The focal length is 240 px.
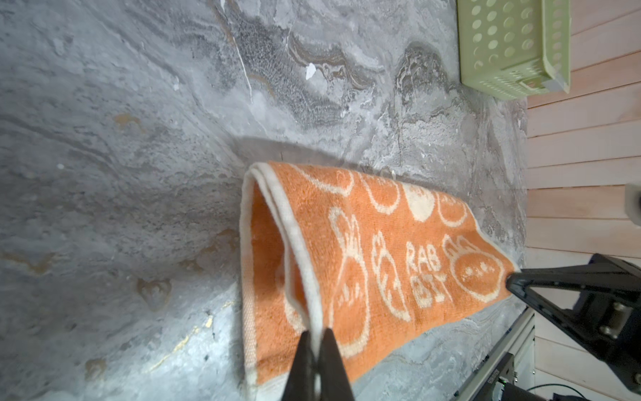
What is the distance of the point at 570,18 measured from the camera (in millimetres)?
376

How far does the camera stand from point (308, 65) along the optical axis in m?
0.169

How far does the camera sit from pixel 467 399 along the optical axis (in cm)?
34.0

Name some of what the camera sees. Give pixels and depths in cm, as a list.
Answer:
- orange towel (389,263): 18.3 cm

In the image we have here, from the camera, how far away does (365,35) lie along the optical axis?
0.207 metres

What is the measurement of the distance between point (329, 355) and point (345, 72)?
183 millimetres

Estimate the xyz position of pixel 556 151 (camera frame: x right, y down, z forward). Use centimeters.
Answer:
(55.3, -10.8, 57.0)

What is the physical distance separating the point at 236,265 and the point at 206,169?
0.172ft

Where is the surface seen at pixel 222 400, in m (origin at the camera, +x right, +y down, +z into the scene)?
(-0.054, 0.104, 0.130)

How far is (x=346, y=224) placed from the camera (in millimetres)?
143

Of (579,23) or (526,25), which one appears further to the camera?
(579,23)

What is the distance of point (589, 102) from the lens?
53.1cm

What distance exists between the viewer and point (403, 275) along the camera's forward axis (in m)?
0.191

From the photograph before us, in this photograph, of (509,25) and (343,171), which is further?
(509,25)

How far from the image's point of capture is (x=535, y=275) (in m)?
0.215

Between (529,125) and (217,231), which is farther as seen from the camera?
(529,125)

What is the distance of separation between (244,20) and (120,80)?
74 mm

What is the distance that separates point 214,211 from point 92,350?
0.238ft
